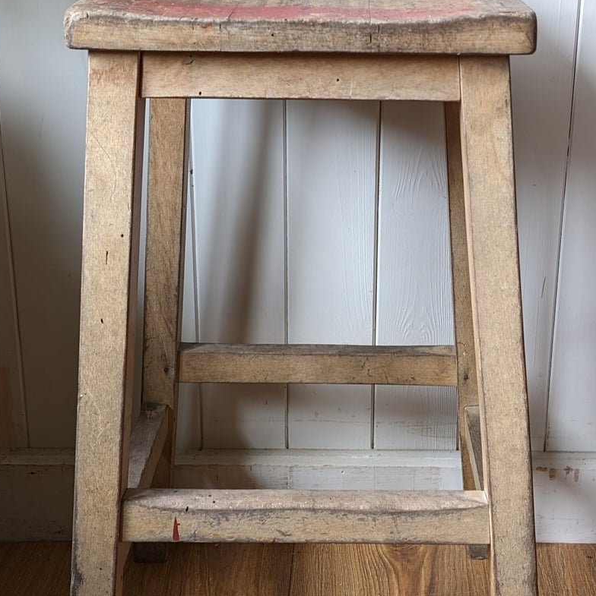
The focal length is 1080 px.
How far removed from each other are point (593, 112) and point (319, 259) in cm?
37

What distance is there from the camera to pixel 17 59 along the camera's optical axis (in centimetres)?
129

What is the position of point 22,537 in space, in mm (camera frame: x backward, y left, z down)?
(-1440, 370, 322)

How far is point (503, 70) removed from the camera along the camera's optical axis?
87 centimetres

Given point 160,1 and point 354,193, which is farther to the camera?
point 354,193

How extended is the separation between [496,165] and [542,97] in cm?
43

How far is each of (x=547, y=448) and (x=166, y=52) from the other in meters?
0.80

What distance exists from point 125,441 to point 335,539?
21 cm

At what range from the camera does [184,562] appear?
1.37 meters

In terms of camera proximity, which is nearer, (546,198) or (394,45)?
(394,45)

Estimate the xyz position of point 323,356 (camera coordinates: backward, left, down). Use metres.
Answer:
(-1.27, -0.03, 0.07)

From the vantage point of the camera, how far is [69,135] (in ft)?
4.30

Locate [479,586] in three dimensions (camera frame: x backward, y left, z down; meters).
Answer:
(-1.32, -0.22, 0.36)

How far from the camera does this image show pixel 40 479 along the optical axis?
1.42m

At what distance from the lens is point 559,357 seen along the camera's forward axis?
138cm

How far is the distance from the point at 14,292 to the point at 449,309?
552 millimetres

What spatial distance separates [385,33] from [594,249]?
60cm

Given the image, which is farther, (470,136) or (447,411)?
(447,411)

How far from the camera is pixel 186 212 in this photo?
133 cm

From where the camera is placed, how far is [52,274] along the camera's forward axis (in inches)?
53.9

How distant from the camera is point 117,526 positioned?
95 cm
